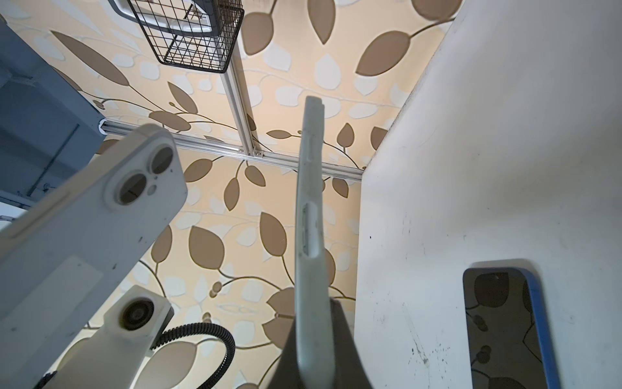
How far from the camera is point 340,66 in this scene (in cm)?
47.1

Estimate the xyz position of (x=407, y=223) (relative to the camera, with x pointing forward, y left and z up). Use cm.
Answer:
(38.3, -16.1, -5.3)

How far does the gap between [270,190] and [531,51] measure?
69.0cm

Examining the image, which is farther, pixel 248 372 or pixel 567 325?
pixel 248 372

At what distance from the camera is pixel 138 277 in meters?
0.619

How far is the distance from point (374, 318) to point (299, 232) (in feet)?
1.477

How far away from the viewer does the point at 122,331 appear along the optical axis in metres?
0.178

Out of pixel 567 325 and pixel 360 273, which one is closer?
pixel 567 325

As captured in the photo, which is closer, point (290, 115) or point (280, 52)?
point (280, 52)

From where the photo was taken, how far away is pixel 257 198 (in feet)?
2.491

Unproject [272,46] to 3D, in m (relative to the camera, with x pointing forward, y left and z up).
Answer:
(0.451, 0.091, 0.279)

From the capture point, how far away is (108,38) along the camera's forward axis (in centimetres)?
48.4

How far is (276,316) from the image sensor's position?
2.070 ft

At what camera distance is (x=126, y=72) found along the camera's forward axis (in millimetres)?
564

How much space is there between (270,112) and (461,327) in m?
0.588

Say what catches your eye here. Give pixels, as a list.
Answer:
- pale blue-grey phone case (311, 219)

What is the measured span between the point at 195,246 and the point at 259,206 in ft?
0.732

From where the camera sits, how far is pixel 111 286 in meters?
0.161
